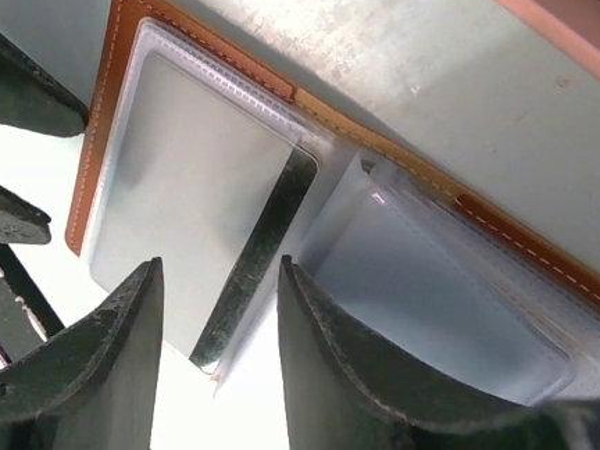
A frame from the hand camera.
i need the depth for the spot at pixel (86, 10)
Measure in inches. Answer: 6.5 inches
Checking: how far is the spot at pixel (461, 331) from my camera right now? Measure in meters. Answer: 0.128 meters
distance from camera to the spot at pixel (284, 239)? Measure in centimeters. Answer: 15.0 centimeters
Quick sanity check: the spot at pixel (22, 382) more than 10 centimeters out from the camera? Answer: no
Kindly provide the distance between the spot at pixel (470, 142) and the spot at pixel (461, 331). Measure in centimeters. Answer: 4.0 centimeters
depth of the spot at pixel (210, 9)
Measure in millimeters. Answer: 147 millimeters
